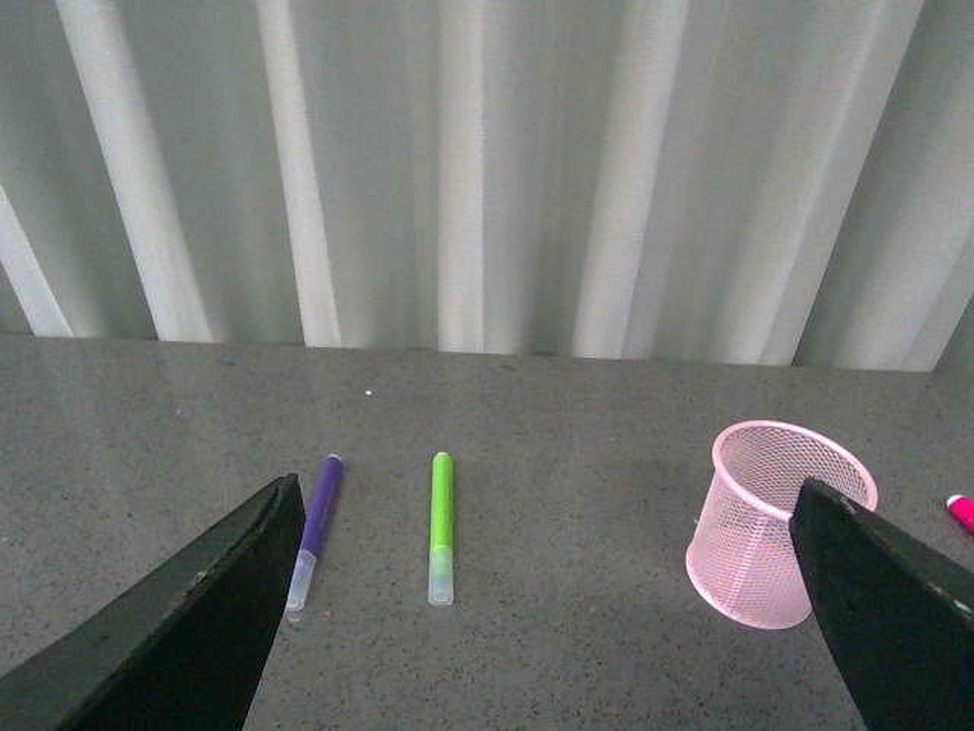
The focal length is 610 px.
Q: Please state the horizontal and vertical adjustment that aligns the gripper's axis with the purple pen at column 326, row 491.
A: You'd move 0.129 meters to the left and 0.235 meters down.
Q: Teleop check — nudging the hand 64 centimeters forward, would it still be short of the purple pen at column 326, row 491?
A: No
